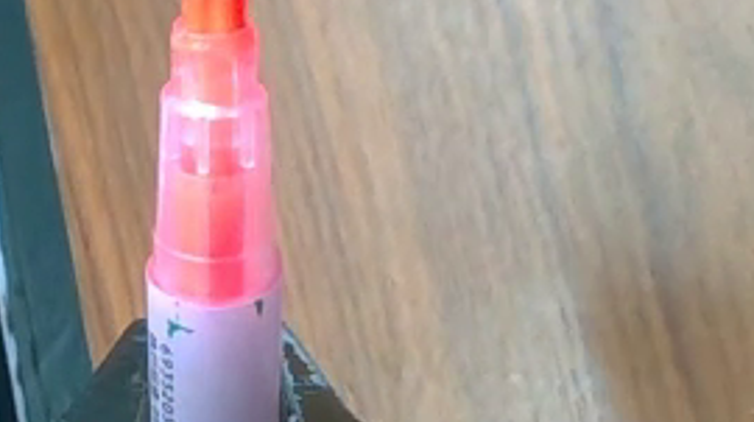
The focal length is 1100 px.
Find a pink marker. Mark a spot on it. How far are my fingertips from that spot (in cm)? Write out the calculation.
Where the fingertips would meet: at (215, 345), depth ≈ 14.9 cm
Pink marker: at (213, 266), depth ≈ 8.4 cm
Ahead = object depth − fingertip depth = 8.4 − 14.9 = -6.5 cm
Right of the fingertips ≈ 0.0 cm
Down from the fingertips ≈ -1.4 cm
Straight-line distance = √(ahead² + right² + down²) = √((-6.5)² + 0.0² + (-1.4)²) = 6.6 cm
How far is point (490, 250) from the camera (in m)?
0.251
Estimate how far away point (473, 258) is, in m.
0.253
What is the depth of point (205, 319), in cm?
8.7
